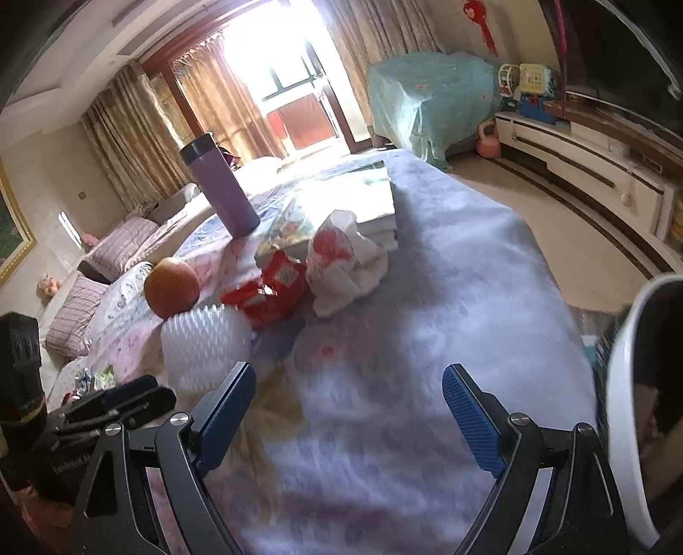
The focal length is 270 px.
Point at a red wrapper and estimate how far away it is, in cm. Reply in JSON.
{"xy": [269, 297], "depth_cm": 20.1}
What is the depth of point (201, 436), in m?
0.06
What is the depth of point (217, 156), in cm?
34.1
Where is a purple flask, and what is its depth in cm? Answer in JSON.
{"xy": [202, 156], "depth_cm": 32.6}
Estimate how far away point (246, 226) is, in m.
0.41
